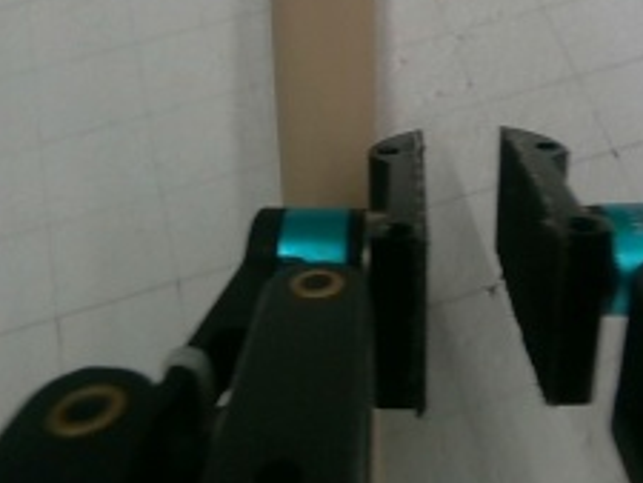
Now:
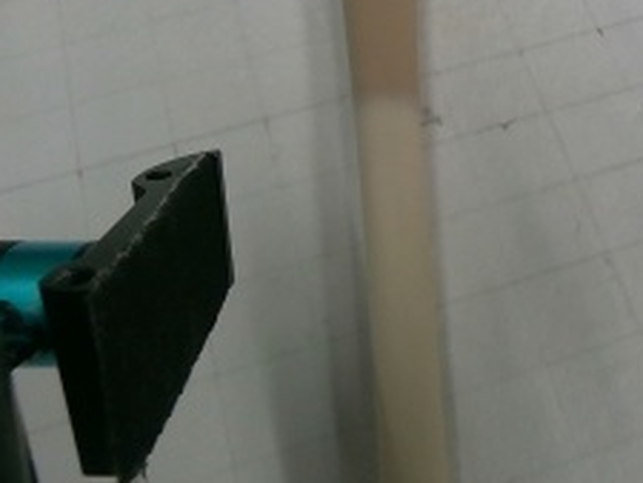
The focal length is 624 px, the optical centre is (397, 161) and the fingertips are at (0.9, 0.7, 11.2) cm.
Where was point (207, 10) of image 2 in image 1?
[112, 126]
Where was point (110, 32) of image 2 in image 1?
out of view
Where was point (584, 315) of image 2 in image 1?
out of view
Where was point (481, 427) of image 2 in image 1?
out of view
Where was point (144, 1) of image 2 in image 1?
[33, 115]
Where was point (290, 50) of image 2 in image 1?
[216, 181]
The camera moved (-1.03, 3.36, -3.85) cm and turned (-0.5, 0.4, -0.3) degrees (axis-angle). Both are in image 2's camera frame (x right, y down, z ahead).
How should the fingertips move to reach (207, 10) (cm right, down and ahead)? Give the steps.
In image 1: (112, 126)
Lens distortion: small
With the camera's turn undone = (112, 126) rotated by (0.5, -0.4, 0.3) degrees = (107, 119)
Parallax in y = 119 − 10 = 109 px
Pixels from centre = 119 − 161 = -42 px
Depth = (focal length × move down − pixels from centre × move ahead) ÷ parallax = (624 × 3.36 − (-42) × (-3.85)) ÷ 109 = (2096.64 − 161.7) ÷ 109 = 1934.94 ÷ 109 = 17.8 cm
Right of the camera = (x − centre x) × depth ÷ focal length = (207 − 397) × 17.8 ÷ 624 = -5.4 cm
Down from the camera = (y − centre y) × depth ÷ focal length = (10 − 161) × 17.8 ÷ 624 = -4.3 cm
From the fingertips = (right, down, depth) − fingertips = (-5.4, -4.3, 17.8) − (0.9, 0.7, 11.2) = (-6.3, -5.0, 6.6) cm
If I closed now, would that point be between the fingertips? no
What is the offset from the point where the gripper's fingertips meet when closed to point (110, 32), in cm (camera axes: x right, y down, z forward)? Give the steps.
In image 1: out of view, so can't triangulate
Estimated depth ≈ 17.2 cm
Right of the camera = (x − centre x) × depth ÷ focal length = (110 − 397) × 17.2 ÷ 624 = -7.9 cm
Down from the camera = (y − centre y) × depth ÷ focal length = (32 − 161) × 17.2 ÷ 624 = -3.6 cm
From the fingertips = (right, down, depth) − fingertips = (-7.9, -3.6, 17.2) − (0.9, 0.7, 11.2) = (-8.8, -4.3, 6.0) cm
If I closed now, would that point be between the fingertips? no
